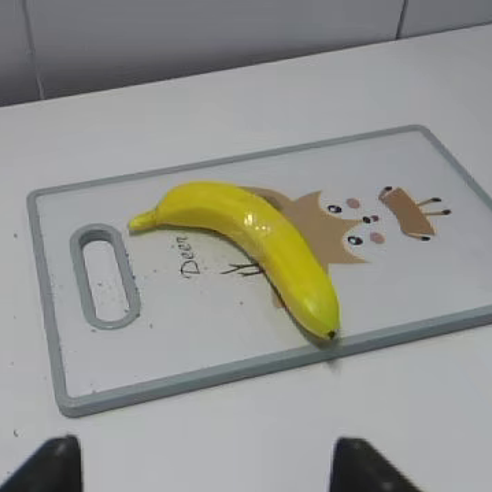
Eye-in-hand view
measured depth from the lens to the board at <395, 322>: 0.448 m
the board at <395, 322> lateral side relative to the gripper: right
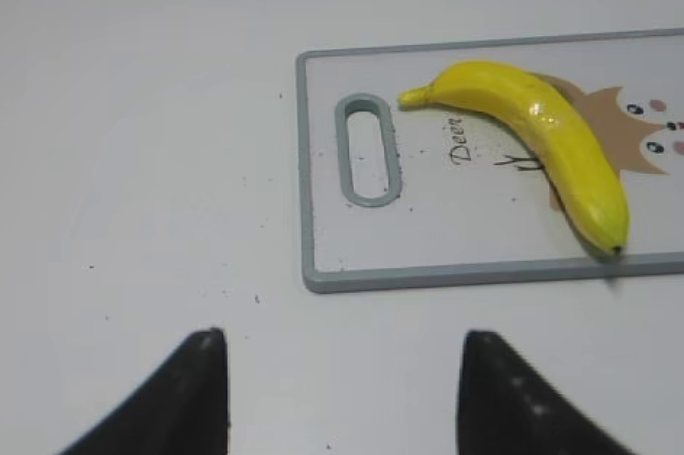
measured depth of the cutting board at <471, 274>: 0.404 m
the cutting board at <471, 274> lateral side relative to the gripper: right
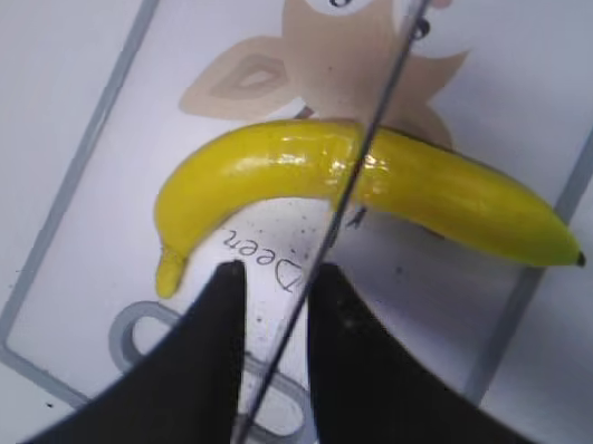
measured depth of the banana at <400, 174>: 0.219 m
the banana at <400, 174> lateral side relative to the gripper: right
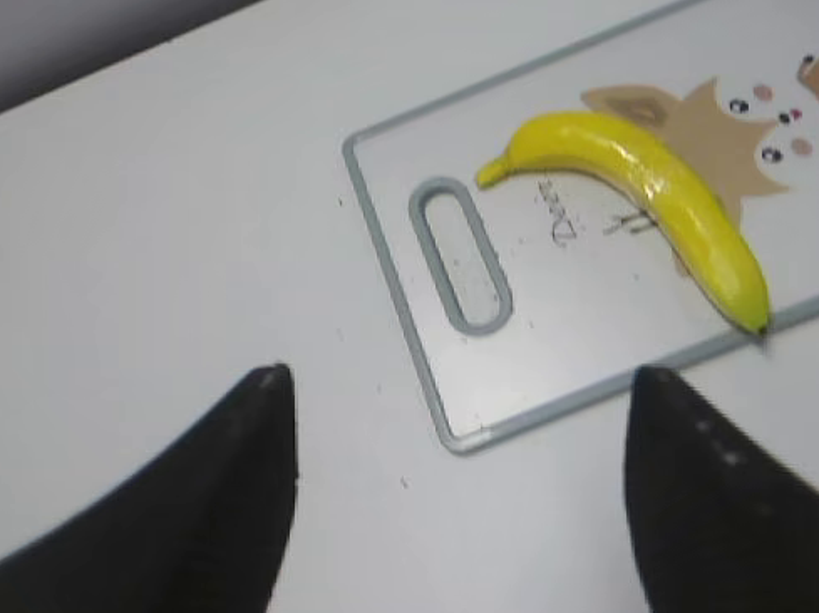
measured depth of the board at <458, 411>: 0.448 m
